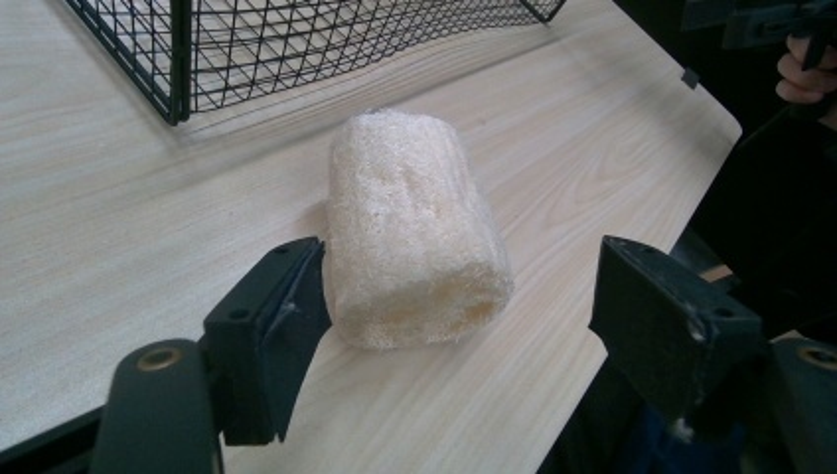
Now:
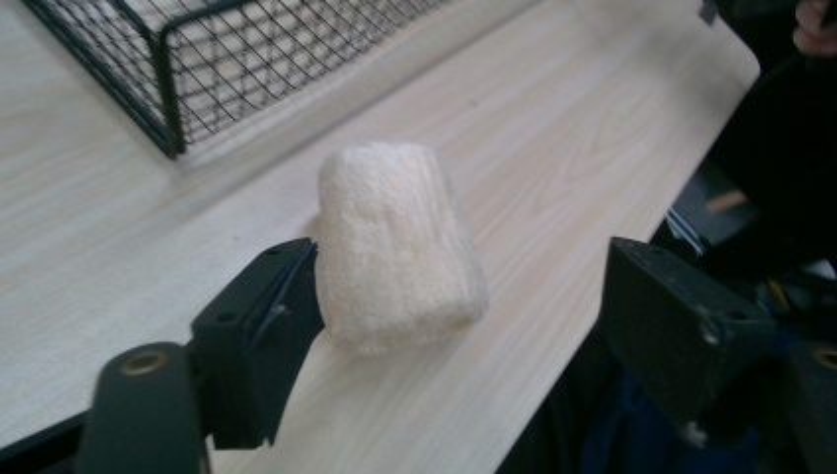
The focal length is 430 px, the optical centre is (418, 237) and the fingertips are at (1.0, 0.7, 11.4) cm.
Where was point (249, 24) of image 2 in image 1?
[266, 24]
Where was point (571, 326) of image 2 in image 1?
[590, 347]
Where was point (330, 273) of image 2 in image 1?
[339, 239]
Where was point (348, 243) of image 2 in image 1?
[362, 204]
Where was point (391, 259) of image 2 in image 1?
[411, 217]
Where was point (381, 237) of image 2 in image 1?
[400, 197]
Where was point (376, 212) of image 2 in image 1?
[394, 172]
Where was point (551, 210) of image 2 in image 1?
[563, 226]
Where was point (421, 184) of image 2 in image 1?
[443, 151]
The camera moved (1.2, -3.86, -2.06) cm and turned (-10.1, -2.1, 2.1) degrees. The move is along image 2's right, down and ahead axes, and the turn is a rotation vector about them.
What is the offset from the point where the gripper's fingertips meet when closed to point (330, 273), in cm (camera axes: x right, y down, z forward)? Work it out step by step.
In image 1: (339, 239)
Lens distortion: small
Without the rotation = (339, 239) rotated by (10.1, 2.1, -2.1) degrees = (353, 165)
Disparity in y = 165 - 273 = -108 px
Pixels from centre = 165 - 237 = -72 px
Depth = (focal length × move down - pixels from centre × move ahead) / disparity = (430 × (-3.86) - (-72) × (-2.06)) / (-108) = (-1659.8 - 148.32) / (-108) = -1808.12 / (-108) = 16.7 cm
Right of the camera = (x - centre x) × depth / focal length = (330 - 418) × 16.7 / 430 = -3.4 cm
Down from the camera = (y - centre y) × depth / focal length = (273 - 237) × 16.7 / 430 = 1.4 cm
Offset = (right, down, depth) - fingertips = (-3.4, 1.4, 16.7) - (1.0, 0.7, 11.4) = (-4.4, 0.7, 5.3) cm
Would the fingertips close on that exact spot? no
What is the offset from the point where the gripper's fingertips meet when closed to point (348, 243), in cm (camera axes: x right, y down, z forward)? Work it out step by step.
In image 1: (362, 204)
Lens distortion: small
Without the rotation = (362, 204) rotated by (10.1, 2.1, -2.1) degrees = (374, 128)
Disparity in y = 128 - 243 = -115 px
Pixels from centre = 128 - 237 = -109 px
Depth = (focal length × move down - pixels from centre × move ahead) / disparity = (430 × (-3.86) - (-109) × (-2.06)) / (-115) = (-1659.8 - 224.54) / (-115) = -1884.34 / (-115) = 16.4 cm
Right of the camera = (x - centre x) × depth / focal length = (348 - 418) × 16.4 / 430 = -2.7 cm
Down from the camera = (y - centre y) × depth / focal length = (243 - 237) × 16.4 / 430 = 0.2 cm
Offset = (right, down, depth) - fingertips = (-2.7, 0.2, 16.4) - (1.0, 0.7, 11.4) = (-3.7, -0.5, 5.0) cm
Would the fingertips close on that exact spot? no
